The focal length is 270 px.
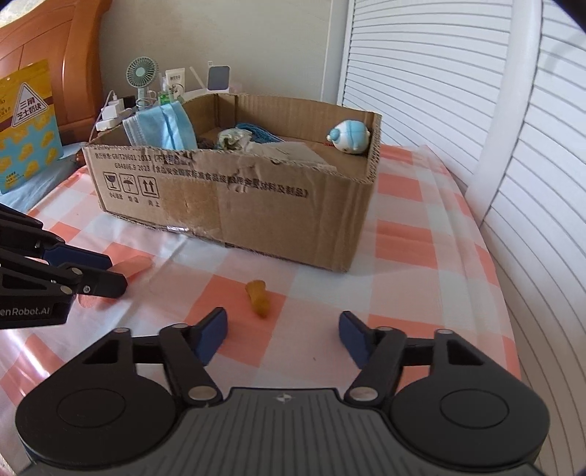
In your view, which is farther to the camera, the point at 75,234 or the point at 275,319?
the point at 75,234

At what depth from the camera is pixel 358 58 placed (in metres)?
0.688

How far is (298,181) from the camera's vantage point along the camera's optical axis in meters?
0.155

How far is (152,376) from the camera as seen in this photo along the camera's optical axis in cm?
12.0

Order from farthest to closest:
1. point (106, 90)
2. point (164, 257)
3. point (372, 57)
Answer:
point (106, 90) → point (372, 57) → point (164, 257)

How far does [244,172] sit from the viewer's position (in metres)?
0.163

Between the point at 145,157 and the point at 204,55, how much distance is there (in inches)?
34.27

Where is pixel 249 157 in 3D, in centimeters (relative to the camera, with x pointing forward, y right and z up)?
(15.4, -2.0, 5.6)

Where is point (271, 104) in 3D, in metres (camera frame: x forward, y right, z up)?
(0.358, -0.016, 0.214)

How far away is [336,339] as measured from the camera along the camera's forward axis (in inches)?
6.14

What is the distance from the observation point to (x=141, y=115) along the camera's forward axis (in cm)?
20.4

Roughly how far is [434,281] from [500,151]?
0.727 ft

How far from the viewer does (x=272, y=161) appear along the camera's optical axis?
15.2cm

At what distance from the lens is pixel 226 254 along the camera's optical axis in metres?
0.209

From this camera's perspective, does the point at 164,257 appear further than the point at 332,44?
No

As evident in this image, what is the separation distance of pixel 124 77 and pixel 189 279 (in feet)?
3.320

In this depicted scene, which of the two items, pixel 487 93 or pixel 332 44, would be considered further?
pixel 332 44

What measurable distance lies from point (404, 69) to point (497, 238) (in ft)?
1.457

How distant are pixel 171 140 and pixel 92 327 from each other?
169 millimetres

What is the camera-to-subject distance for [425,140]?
45.8 cm

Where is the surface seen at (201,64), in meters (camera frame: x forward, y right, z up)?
(0.778, -0.291, 0.670)

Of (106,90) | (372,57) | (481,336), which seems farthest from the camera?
(106,90)

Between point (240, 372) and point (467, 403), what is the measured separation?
0.392 feet
